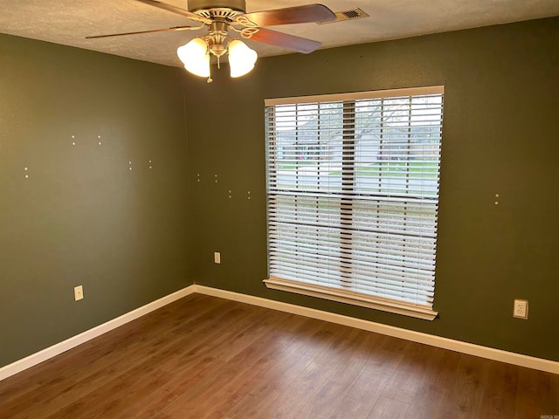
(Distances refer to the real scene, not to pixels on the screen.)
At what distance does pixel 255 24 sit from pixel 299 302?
8.57 ft

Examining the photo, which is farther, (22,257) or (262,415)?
(22,257)

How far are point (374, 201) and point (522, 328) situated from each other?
4.41 ft

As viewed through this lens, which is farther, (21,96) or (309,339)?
(309,339)

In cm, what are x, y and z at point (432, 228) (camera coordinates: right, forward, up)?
(113, 309, -14)

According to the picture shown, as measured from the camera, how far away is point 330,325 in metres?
3.57

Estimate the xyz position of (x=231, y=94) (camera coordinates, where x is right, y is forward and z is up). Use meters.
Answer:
(-0.43, 3.81, 1.05)

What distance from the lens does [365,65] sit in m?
3.16

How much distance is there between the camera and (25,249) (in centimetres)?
291

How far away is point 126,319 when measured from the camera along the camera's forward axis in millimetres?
3656

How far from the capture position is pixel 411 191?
3123 mm

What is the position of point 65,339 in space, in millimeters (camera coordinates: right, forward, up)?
(-1638, 3209, -995)

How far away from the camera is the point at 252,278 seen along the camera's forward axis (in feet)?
13.1

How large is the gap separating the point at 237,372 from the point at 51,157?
6.62ft

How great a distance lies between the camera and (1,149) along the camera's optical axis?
2723 mm

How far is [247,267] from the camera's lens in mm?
4012

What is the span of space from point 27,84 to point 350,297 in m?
2.86

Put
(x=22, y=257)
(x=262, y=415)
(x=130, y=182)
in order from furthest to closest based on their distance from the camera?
(x=130, y=182) → (x=22, y=257) → (x=262, y=415)

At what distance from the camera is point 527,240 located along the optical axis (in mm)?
2775

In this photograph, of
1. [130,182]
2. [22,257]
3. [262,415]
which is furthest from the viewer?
[130,182]

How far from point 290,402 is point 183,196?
233 cm

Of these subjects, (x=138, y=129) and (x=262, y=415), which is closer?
(x=262, y=415)

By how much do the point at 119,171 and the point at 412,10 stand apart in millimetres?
2524
